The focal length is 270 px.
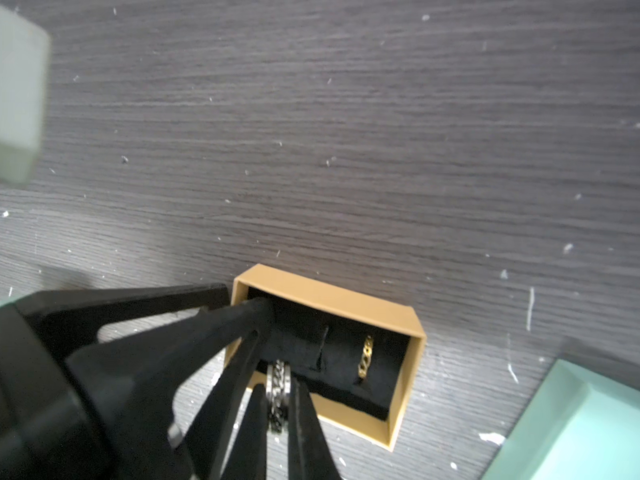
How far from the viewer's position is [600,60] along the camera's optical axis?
0.10 m

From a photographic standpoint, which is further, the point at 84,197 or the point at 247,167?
the point at 84,197

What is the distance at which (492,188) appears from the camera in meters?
0.11

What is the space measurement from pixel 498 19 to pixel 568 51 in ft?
0.08

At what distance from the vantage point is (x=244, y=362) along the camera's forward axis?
0.09m

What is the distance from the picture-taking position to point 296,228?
0.13m

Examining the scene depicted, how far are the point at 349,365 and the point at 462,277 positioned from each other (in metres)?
0.06

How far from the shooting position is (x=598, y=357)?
0.12 m

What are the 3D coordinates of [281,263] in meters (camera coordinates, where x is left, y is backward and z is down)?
(0.021, -0.135, 0.011)

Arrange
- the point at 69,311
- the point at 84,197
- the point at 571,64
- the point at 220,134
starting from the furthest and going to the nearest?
the point at 84,197, the point at 220,134, the point at 571,64, the point at 69,311

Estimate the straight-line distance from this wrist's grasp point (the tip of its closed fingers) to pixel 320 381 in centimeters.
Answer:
4.2

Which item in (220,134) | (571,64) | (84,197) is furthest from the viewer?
(84,197)

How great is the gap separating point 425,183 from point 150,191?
14.3cm

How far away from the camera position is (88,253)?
0.16 metres

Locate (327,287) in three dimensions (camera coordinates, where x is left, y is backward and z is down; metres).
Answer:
(-0.002, -0.128, 0.021)

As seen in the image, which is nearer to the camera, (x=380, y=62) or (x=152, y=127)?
(x=380, y=62)

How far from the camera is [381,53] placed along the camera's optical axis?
0.373 feet

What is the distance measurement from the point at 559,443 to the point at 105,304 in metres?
0.17

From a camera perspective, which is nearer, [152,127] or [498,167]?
[498,167]

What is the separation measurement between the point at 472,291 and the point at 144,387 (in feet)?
0.40

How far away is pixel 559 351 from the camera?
0.12 metres

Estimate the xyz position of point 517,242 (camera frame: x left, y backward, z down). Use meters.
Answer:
(-0.075, -0.115, 0.001)

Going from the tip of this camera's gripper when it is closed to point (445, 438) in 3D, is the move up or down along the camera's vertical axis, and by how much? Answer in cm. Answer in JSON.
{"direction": "down", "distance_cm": 3.4}

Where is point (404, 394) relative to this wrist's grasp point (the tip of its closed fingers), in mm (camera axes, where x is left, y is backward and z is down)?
(-44, -15, 4)

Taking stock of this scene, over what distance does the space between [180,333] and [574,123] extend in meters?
0.15

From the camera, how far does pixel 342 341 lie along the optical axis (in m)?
0.13

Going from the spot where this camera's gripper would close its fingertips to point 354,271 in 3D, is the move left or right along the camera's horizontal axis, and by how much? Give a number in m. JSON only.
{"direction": "right", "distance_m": 0.028}
